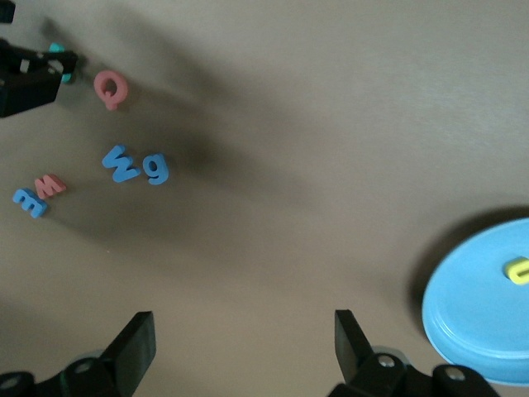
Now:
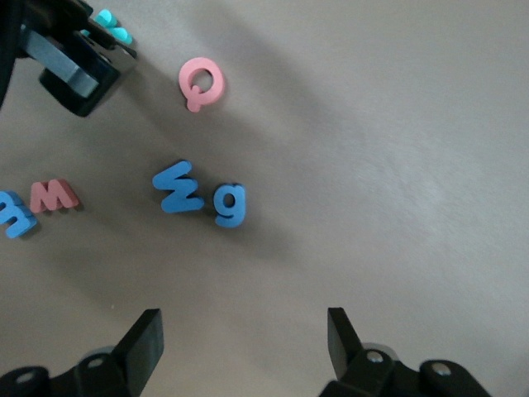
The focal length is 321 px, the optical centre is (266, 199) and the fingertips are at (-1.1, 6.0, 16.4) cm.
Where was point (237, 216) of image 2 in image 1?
[161, 175]
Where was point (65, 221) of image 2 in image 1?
[62, 200]
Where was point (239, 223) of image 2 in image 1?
[165, 179]
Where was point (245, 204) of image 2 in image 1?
[165, 165]
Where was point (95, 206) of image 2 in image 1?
[77, 186]
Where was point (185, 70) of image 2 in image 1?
[97, 82]
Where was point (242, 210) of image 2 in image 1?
[163, 170]
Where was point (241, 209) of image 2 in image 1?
[162, 170]
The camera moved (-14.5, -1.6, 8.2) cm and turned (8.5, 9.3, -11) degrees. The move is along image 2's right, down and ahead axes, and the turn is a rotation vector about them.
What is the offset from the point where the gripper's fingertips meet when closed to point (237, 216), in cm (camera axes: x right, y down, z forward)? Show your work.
Same point in image 1: (161, 175)
Lens distortion: small
Without the rotation = (161, 175) rotated by (-8.5, -9.3, 11) degrees = (103, 196)
Disparity in x = 103 − 237 = -134 px
Pixels from centre = 103 − 266 = -163 px
Depth = (focal length × move right − pixels from centre × move ahead) ÷ disparity = (321 × (-14.5) − (-163) × 8.2) ÷ (-134) = (-4654.5 − (-1336.6)) ÷ (-134) = -3317.9 ÷ (-134) = 24.8 cm
Right of the camera = (x − centre x) × depth ÷ focal length = (237 − 266) × 24.8 ÷ 321 = -2.2 cm
Down from the camera = (y − centre y) × depth ÷ focal length = (216 − 199) × 24.8 ÷ 321 = 1.3 cm
From the fingertips = (right, down, depth) − fingertips = (-2.2, 1.3, 24.8) − (-1.1, 6.0, 16.4) = (-1.1, -4.7, 8.4) cm
Is that point where the fingertips would close? no
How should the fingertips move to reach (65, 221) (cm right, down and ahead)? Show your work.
Same point in image 1: (62, 200)
Lens distortion: small
Without the rotation = (62, 200) rotated by (-8.5, -9.3, 11) degrees = (-21, 201)
Disparity in x = -21 − 65 = -86 px
Pixels from centre = -21 − 266 = -287 px
Depth = (focal length × move right − pixels from centre × move ahead) ÷ disparity = (321 × (-14.5) − (-287) × 8.2) ÷ (-86) = (-4654.5 − (-2353.4)) ÷ (-86) = -2301.1 ÷ (-86) = 26.8 cm
Right of the camera ≈ -17.0 cm
Down from the camera ≈ 1.8 cm
From the fingertips = (right, down, depth) − fingertips = (-17.0, 1.8, 26.8) − (-1.1, 6.0, 16.4) = (-15.9, -4.2, 10.4) cm
Is that point where the fingertips would close? no
